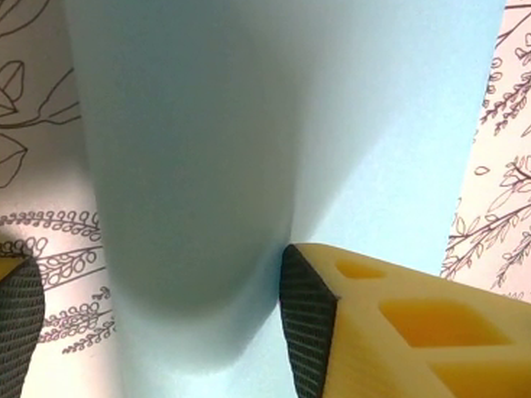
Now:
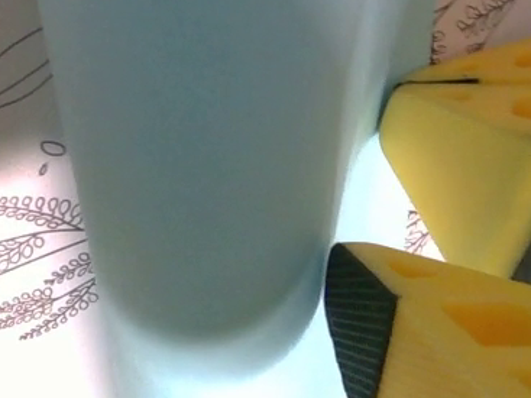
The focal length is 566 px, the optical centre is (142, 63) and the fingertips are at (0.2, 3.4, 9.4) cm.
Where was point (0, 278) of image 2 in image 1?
[51, 292]
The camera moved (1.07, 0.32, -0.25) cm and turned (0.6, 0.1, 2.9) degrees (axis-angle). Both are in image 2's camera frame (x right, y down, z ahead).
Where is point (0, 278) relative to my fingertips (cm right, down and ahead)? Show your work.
Same point in image 1: (51, 292)
Lens distortion: small
Without the rotation = (51, 292) rotated by (-0.6, -0.1, -2.9) degrees = (61, 303)
Parallax in x = 61 - 0 = 61 px
Pixels from centre = 61 - 142 = -81 px
Depth = (focal length * move right - pixels from centre * move ahead) / parallax = (566 * 1.07 - (-81) * (-0.25)) / 61 = (605.62 - 20.25) / 61 = 585.37 / 61 = 9.6 cm
Right of the camera = (x - centre x) * depth / focal length = (0 - 142) * 9.6 / 566 = -2.4 cm
Down from the camera = (y - centre y) * depth / focal length = (278 - 63) * 9.6 / 566 = 3.6 cm
From the fingertips = (right, down, depth) - fingertips = (-2.4, 3.6, 9.6) - (0.2, 3.4, 9.4) = (-2.6, 0.2, 0.2) cm
Would closing now pinch that exact spot? maybe
